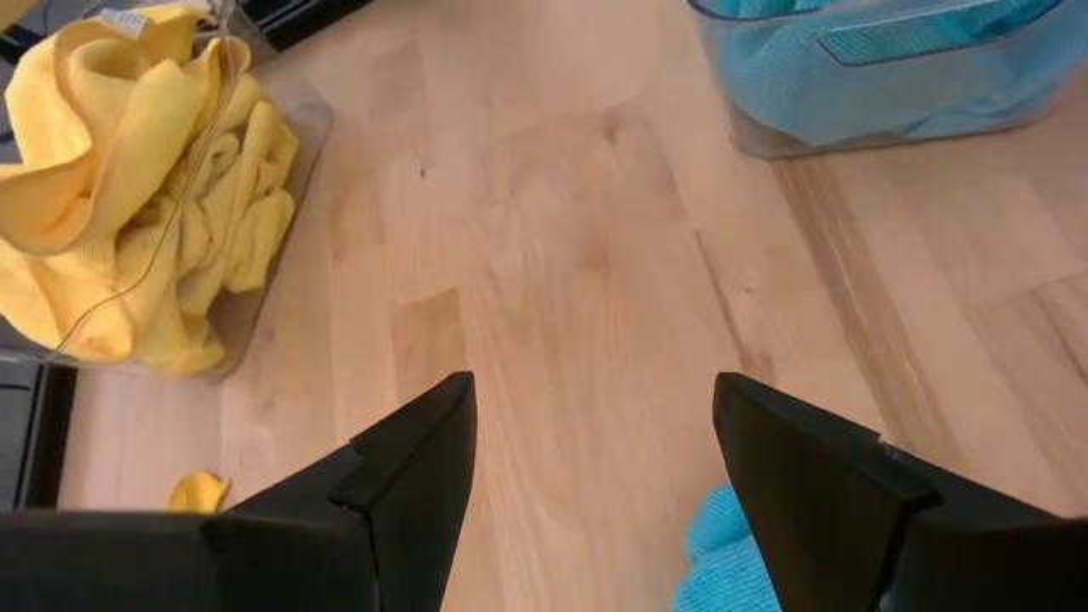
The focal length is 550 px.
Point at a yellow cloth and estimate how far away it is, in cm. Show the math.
Pixel: (198, 493)
Opposite edges: (172, 490), (224, 494)
Apparent size = √((224 − 172)² + (494 − 490)²) = 52 px
Actual size ≈ 3.4 cm
Distance from the camera = focal length × actual size / apparent size = 550 × 3.4 / 52 = 36.0 cm
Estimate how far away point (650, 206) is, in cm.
30.1
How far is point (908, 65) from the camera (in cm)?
20.2
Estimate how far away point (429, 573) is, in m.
0.078
